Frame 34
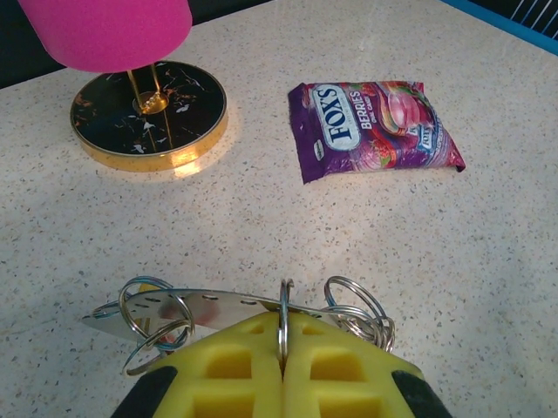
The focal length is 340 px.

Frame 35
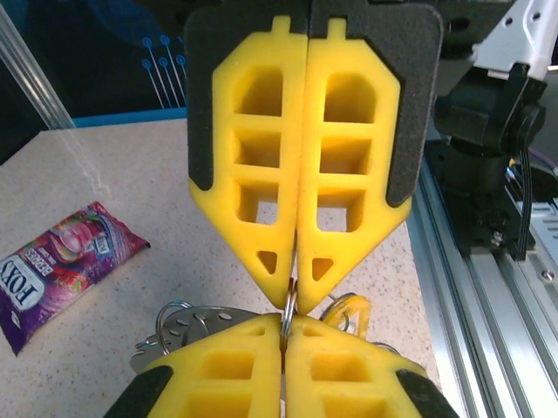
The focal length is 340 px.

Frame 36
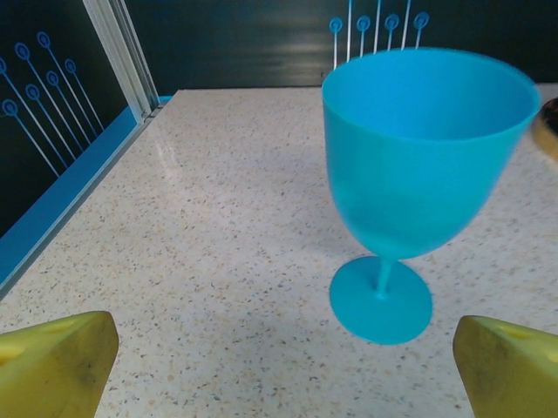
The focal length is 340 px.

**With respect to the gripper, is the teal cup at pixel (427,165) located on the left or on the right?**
right

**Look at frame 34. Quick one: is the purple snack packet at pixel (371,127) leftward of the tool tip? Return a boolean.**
False

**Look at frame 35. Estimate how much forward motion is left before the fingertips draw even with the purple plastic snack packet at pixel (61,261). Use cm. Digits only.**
23.9

